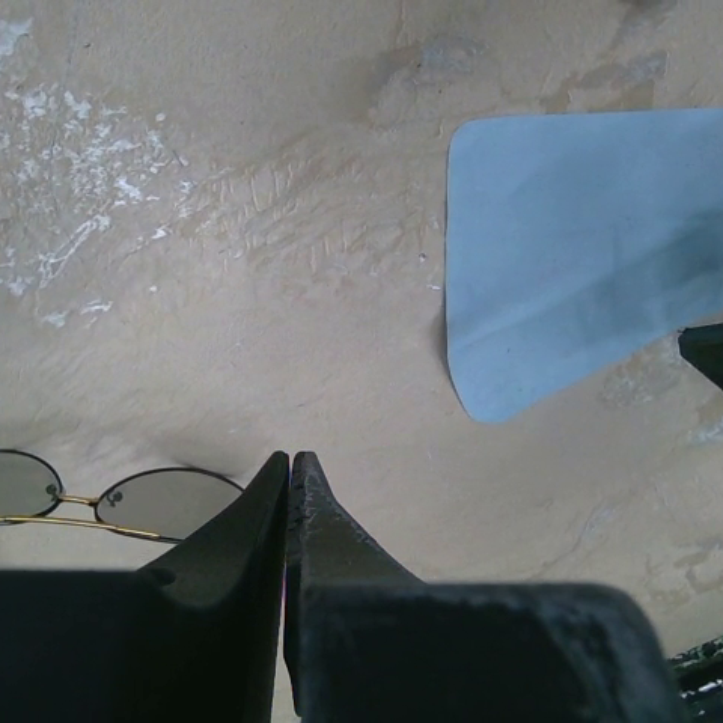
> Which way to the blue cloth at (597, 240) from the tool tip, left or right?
Right
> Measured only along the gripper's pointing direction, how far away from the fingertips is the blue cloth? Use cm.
~11.5 cm
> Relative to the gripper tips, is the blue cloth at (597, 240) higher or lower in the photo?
Higher
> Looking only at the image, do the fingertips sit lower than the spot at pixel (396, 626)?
No
